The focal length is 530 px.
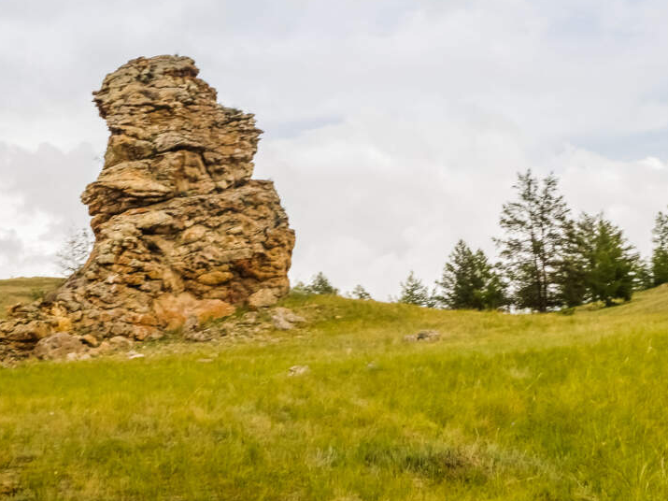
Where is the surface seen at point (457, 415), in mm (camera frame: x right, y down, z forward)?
(2130, 2881, 9660)

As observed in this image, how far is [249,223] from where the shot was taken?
35.3 meters

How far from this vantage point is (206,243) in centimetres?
3349

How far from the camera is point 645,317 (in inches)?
940

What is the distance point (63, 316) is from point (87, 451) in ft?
80.4

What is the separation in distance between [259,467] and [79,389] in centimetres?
947

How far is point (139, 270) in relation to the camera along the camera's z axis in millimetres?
31506

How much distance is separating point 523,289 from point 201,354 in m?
35.5

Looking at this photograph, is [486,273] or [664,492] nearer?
[664,492]

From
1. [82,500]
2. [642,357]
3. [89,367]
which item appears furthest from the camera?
[89,367]

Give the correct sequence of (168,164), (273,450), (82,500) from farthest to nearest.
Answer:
(168,164) → (273,450) → (82,500)

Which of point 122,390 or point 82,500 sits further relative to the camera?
point 122,390

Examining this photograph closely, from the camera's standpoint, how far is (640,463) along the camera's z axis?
23.1 feet

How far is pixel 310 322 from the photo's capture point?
31799 mm

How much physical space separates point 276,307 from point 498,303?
1151 inches

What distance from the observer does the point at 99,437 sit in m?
7.94

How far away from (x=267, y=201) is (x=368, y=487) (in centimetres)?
3169

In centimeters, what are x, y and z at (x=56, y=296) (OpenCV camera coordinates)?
(-1635, 274, 2982)

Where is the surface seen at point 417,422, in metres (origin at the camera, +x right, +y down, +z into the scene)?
(1.39, 2.92, 9.35)

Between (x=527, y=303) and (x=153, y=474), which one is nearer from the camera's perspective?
(x=153, y=474)

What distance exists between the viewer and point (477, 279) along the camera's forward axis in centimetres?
5385

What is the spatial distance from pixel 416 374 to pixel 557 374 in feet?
10.0

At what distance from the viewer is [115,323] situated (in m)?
29.0
